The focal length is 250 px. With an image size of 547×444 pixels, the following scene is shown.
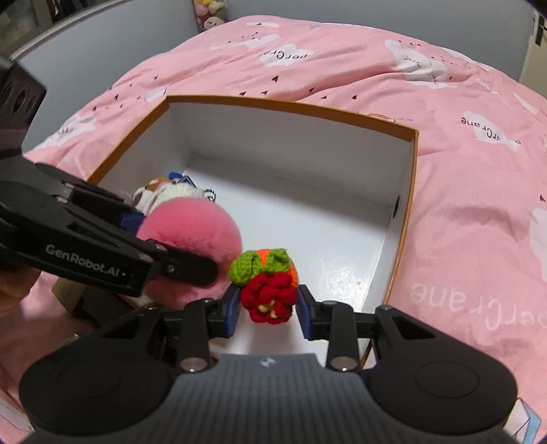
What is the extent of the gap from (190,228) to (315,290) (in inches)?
5.59

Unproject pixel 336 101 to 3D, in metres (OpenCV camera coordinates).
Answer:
(0.122, -0.230, 0.407)

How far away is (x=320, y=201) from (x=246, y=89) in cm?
27.5

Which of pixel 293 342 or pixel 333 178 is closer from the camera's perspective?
pixel 293 342

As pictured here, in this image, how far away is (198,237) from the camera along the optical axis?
155mm

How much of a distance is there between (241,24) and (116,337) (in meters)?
1.216

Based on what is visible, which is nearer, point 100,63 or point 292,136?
point 292,136

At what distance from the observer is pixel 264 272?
13.9cm

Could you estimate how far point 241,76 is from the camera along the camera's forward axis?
1.514ft

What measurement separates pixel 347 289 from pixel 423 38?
192.4 cm

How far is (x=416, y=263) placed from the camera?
193 millimetres

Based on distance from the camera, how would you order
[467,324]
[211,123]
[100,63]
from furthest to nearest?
[100,63], [211,123], [467,324]

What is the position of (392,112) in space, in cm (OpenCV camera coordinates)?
(22.9, -21.8, 39.8)

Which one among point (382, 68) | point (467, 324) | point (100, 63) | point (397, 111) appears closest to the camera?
point (467, 324)

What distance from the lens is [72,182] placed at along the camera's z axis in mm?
141

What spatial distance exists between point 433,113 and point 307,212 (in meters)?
0.385

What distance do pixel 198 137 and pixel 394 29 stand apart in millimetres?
1811

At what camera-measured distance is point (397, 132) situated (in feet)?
0.614

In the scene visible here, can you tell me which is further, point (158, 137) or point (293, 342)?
point (158, 137)

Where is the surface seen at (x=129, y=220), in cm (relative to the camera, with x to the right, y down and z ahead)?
(-10.0, -0.7, 16.5)

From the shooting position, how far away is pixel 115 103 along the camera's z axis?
1.627 ft

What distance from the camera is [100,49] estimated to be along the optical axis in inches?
39.83

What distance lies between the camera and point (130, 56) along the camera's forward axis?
1.242 m
